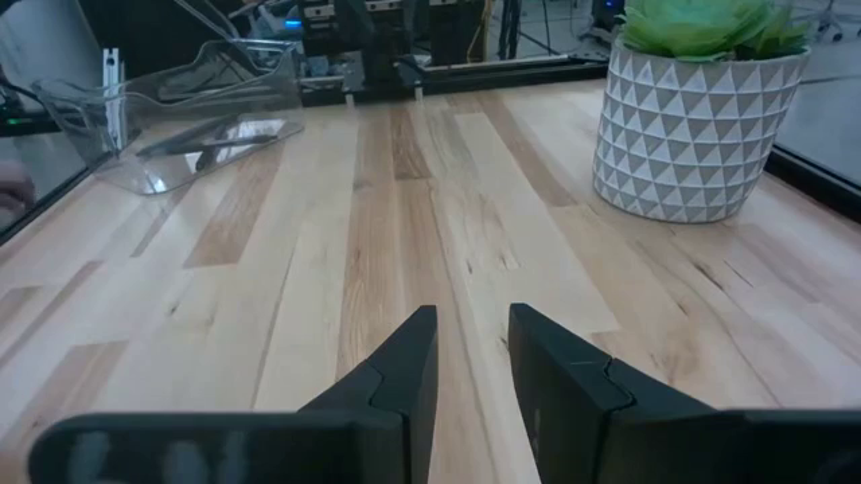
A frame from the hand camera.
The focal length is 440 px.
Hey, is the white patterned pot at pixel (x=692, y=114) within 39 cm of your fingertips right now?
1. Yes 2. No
1.
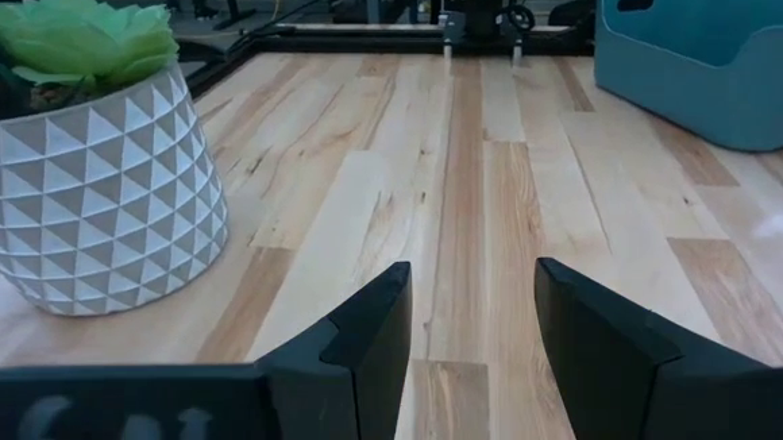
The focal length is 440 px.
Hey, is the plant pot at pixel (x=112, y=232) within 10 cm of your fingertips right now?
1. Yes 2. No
2.
